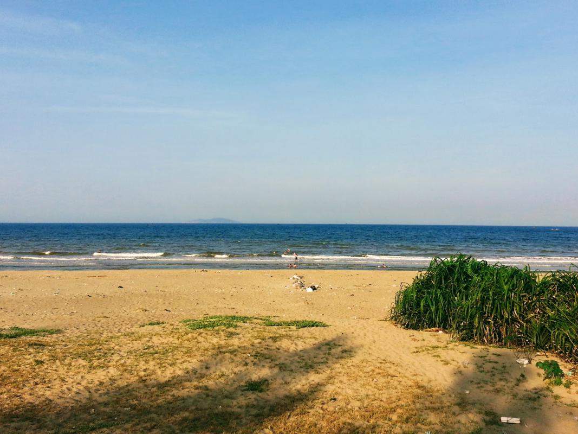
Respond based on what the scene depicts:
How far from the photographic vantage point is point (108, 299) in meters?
17.1

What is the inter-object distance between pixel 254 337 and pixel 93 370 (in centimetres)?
354

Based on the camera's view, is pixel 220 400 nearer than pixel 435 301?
Yes

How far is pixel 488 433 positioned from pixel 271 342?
5172 millimetres

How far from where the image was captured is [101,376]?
25.3ft

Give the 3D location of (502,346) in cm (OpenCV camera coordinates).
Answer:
(468, 284, 902)

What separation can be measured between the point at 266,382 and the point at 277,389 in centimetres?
34

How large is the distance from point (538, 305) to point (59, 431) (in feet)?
29.5

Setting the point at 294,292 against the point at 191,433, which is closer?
the point at 191,433

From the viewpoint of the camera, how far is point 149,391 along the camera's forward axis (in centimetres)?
714

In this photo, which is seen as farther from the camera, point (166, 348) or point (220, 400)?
point (166, 348)

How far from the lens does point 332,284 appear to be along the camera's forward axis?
73.9ft

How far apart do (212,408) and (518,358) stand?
5.96m

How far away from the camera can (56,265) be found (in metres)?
35.1

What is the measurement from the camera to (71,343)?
9.89 meters

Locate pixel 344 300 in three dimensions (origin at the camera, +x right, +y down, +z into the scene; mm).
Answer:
(2373, 3593, 17770)

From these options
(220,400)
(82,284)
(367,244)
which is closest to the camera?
(220,400)

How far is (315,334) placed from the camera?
10.6 metres

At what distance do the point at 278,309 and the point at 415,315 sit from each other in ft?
18.9

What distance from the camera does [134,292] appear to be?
19249 mm

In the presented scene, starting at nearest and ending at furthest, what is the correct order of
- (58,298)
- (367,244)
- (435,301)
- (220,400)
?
(220,400), (435,301), (58,298), (367,244)

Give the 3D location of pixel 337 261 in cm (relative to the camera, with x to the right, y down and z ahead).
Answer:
(456, 423, 3911)

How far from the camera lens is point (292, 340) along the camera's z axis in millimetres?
9874
